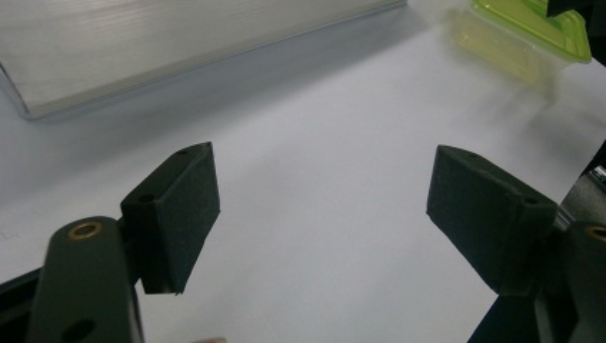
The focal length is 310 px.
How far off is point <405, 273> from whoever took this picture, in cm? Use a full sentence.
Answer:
Point <405, 273> appears at a camera distance of 21.1 cm.
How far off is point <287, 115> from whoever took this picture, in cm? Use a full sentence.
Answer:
Point <287, 115> appears at a camera distance of 24.9 cm.
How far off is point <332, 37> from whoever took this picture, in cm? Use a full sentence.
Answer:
Point <332, 37> appears at a camera distance of 30.9 cm.
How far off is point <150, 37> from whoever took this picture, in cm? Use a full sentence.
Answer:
Point <150, 37> appears at a camera distance of 22.6 cm.
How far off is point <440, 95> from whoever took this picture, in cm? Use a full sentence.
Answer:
Point <440, 95> appears at a camera distance of 31.7 cm.
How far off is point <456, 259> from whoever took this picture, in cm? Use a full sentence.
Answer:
Point <456, 259> appears at a camera distance of 22.9 cm.
